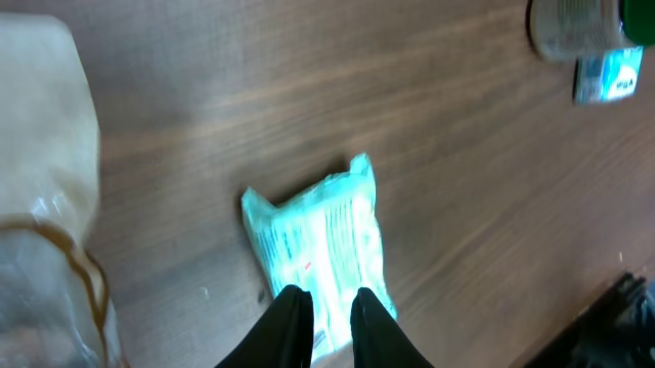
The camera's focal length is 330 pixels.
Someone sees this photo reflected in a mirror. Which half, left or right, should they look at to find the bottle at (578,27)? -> left
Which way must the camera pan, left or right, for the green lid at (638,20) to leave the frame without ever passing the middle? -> left
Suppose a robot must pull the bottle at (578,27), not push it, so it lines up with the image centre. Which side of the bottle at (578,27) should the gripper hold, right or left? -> left
